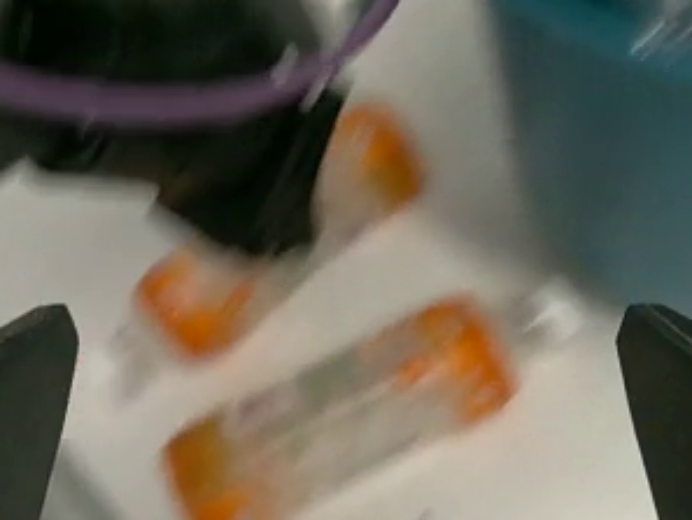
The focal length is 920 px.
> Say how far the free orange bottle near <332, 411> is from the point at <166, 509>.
4.6 in
